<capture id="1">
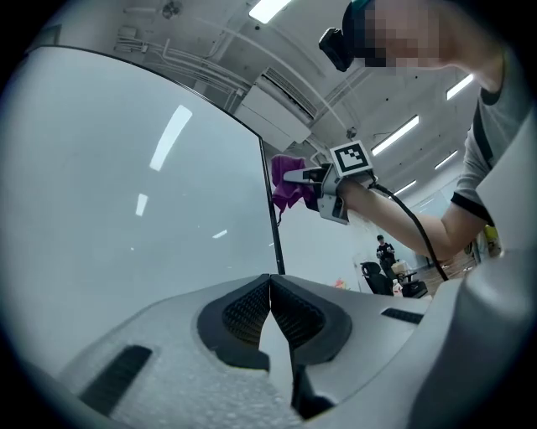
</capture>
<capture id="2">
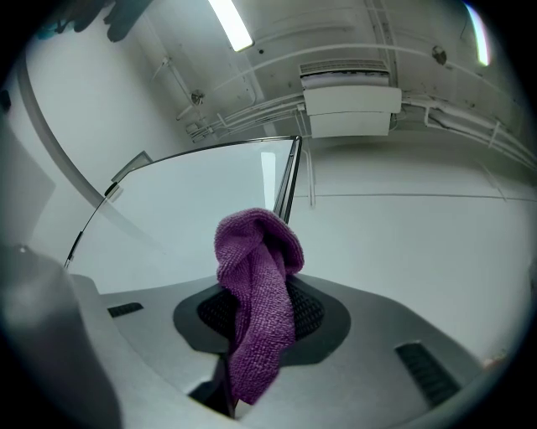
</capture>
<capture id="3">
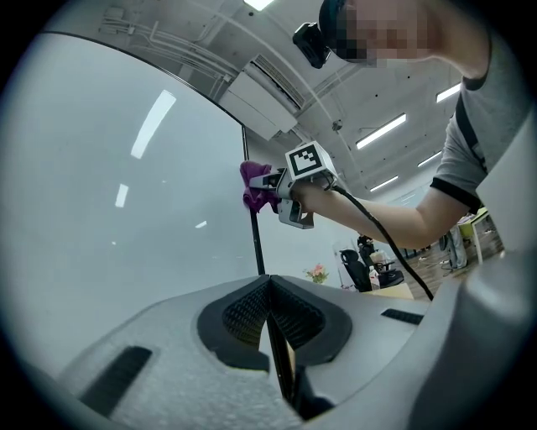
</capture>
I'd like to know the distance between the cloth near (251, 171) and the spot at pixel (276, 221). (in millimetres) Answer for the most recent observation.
Around 1199mm

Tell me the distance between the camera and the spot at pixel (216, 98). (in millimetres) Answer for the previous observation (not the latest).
Around 1476mm

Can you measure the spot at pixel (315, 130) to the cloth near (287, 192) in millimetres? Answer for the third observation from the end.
Around 2658mm

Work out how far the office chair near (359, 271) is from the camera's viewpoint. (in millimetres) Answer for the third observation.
Around 1177mm

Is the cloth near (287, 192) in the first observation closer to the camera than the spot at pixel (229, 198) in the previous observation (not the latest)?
No

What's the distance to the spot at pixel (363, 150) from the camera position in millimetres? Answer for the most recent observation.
Around 2977mm

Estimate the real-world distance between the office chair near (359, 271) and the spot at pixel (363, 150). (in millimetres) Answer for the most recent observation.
Around 3507mm

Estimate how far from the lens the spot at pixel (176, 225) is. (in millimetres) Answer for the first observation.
Around 150mm

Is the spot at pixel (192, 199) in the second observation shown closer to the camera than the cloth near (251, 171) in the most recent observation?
Yes

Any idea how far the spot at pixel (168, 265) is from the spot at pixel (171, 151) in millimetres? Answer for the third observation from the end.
Around 188mm

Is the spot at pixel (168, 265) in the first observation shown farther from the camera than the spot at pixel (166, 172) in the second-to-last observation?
No

